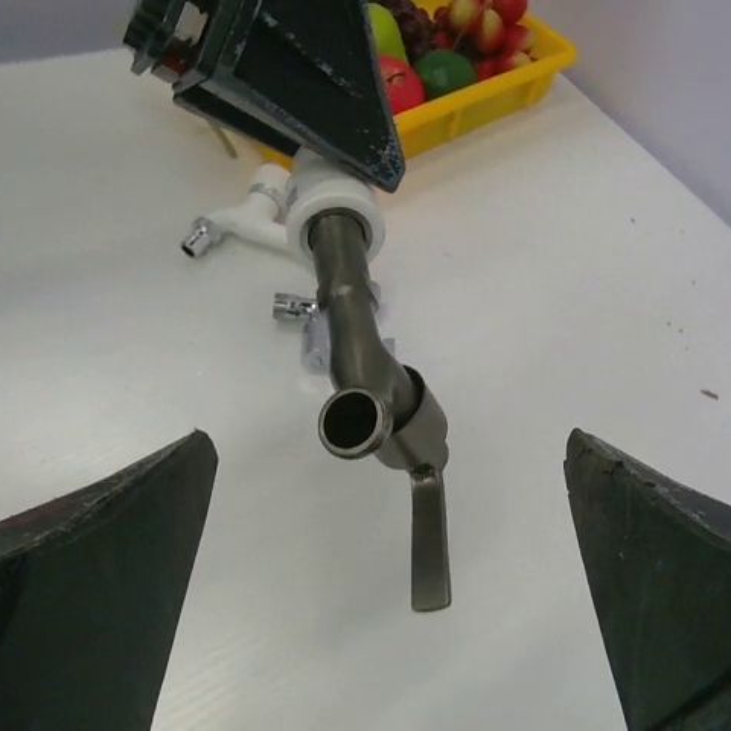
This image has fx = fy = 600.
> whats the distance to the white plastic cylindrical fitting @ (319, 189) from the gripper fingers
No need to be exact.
roughly 4 inches
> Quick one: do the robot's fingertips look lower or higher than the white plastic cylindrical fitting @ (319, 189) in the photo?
lower
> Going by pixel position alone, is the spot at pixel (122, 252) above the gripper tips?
yes
